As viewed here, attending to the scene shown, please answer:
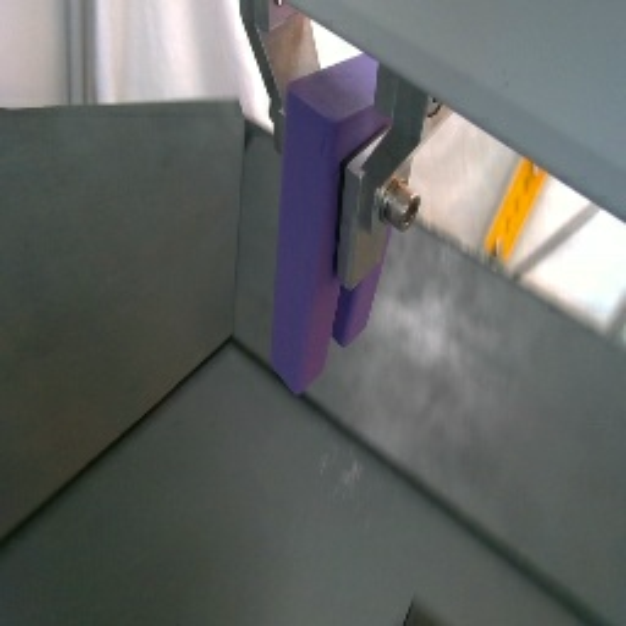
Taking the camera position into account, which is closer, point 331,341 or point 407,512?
point 407,512

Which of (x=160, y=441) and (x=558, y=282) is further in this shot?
(x=558, y=282)

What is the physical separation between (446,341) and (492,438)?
87 millimetres

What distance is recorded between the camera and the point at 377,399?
410 mm

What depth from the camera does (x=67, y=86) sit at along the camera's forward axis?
73.3 centimetres

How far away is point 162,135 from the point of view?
15.58 inches

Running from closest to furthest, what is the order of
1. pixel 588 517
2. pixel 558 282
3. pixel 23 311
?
pixel 23 311
pixel 588 517
pixel 558 282

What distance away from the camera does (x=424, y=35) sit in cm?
6.3

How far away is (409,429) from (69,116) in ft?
1.25

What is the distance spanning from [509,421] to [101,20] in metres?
0.82

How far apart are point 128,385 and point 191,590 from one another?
14.0 cm

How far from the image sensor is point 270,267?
46.3cm

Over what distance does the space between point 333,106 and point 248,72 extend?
559 mm

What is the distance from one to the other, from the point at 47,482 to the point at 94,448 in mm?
36

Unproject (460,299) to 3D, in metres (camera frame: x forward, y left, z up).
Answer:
(0.426, -0.173, 0.014)

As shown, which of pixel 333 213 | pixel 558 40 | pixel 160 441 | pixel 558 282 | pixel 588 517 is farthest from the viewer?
pixel 558 282

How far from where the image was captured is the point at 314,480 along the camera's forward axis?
1.185ft

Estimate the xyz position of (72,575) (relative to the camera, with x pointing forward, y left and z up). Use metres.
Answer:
(0.251, 0.155, -0.129)

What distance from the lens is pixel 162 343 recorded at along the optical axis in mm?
366

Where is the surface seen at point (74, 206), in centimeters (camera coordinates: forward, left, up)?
(31.1, 18.9, 6.7)

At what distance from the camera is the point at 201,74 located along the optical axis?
646mm

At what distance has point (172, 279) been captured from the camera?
15.13 inches

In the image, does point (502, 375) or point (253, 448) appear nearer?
point (253, 448)
